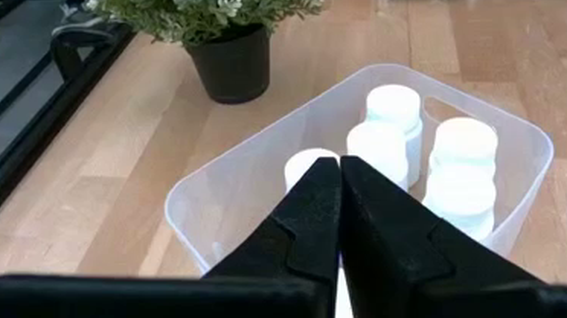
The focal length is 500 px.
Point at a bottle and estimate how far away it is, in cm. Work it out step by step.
Position in the image: (375, 140)
Edge pixels: (353, 128), (407, 162)
Size in the image = sqrt((407 - 353)^2 + (162 - 128)^2) = 64 px
Real size ≈ 3.9 cm
Depth = focal length * real size / size in the image = 500 * 3.9 / 64 = 30.5 cm
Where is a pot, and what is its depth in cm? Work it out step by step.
Position in the image: (230, 58)
Edge pixels: (202, 79), (268, 53)
Size in the image = sqrt((268 - 202)^2 + (79 - 53)^2) = 71 px
Real size ≈ 6.7 cm
Depth = focal length * real size / size in the image = 500 * 6.7 / 71 = 47.2 cm
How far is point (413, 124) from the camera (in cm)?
33.3
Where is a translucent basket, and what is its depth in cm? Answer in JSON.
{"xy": [223, 198], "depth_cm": 32.1}
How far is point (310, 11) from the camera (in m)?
0.402
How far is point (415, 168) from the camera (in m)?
0.353
